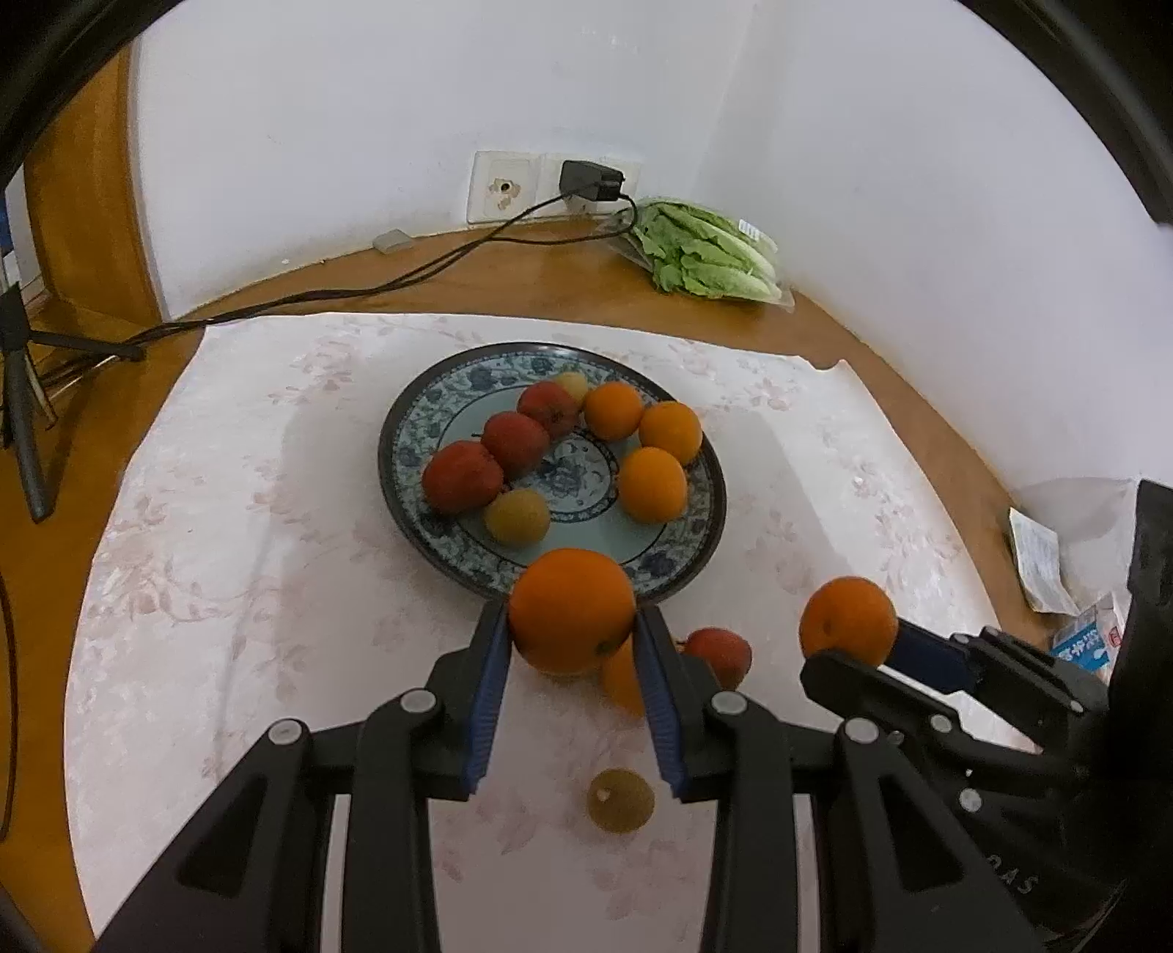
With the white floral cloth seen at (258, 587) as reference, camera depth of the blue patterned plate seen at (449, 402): farther.
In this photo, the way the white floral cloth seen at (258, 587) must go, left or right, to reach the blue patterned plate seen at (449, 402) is right.
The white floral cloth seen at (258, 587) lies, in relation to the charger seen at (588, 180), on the left side of it in the image.
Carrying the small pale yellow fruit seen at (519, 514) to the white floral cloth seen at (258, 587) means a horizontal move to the left in the frame.
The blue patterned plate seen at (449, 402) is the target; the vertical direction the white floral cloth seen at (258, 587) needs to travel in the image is up.
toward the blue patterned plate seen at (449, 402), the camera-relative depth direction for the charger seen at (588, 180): closer
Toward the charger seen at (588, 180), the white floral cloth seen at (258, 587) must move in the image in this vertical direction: up.
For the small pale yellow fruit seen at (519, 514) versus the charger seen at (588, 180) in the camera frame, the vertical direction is down.
